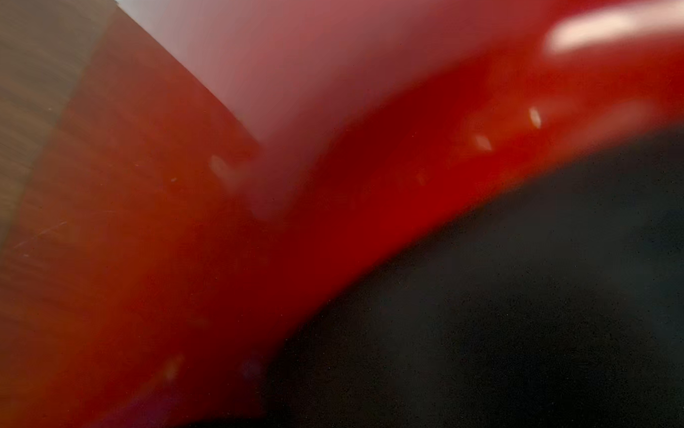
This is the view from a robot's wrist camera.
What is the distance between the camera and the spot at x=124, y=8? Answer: 35.5 cm
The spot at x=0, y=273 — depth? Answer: 13.0 cm
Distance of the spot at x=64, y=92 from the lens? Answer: 22.0 cm
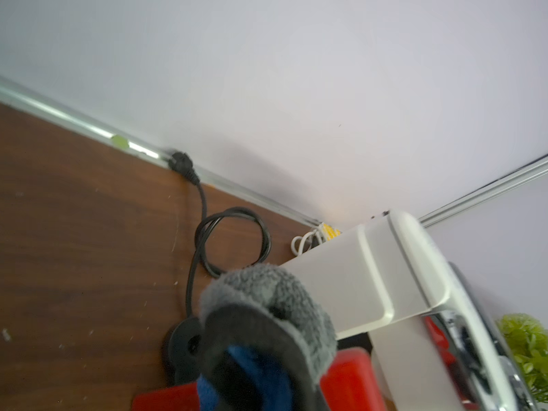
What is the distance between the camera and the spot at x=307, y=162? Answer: 46.4 cm
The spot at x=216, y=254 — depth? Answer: 34.2 cm
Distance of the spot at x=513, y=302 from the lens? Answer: 57.1 cm
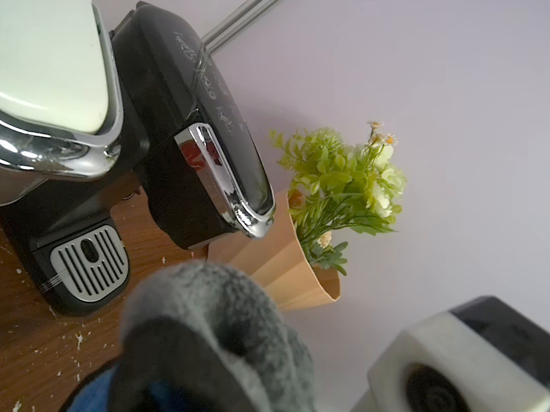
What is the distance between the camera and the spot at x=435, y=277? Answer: 64.5 cm
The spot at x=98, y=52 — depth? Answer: 15.8 cm
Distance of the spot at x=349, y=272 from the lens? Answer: 68.3 cm
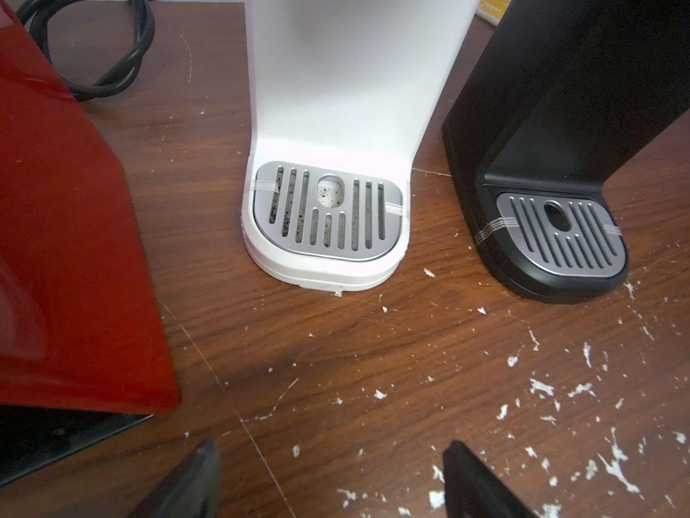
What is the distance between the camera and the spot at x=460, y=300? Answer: 21.6 cm
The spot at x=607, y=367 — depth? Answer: 21.7 cm
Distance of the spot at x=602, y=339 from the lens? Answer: 22.8 cm
